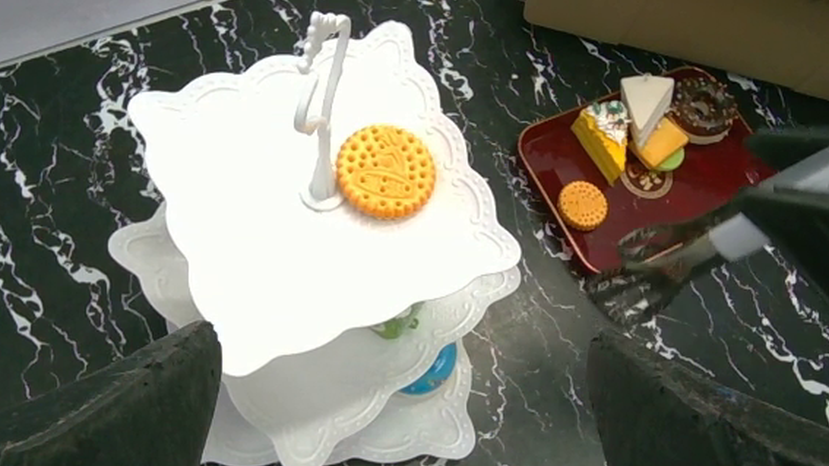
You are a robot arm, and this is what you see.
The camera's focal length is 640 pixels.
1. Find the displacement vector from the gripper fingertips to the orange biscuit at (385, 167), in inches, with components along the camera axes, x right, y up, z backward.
[-0.4, 2.4, -6.0]
